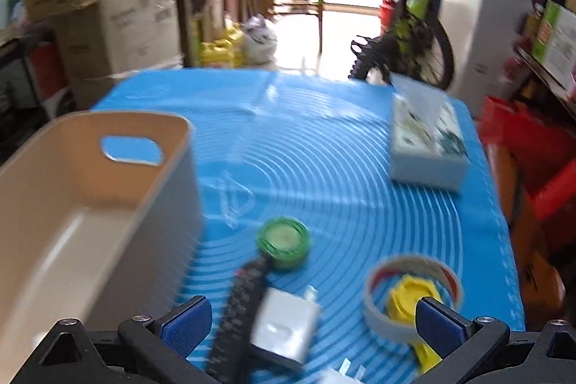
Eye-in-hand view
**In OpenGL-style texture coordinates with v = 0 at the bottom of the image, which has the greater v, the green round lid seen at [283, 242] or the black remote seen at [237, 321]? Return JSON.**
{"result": "the green round lid"}

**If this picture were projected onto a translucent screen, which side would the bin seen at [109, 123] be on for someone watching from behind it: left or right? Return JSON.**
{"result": "right"}

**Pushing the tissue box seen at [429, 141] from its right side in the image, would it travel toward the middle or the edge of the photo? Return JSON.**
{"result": "the middle"}

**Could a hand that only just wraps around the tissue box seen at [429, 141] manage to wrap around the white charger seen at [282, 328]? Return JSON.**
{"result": "yes"}

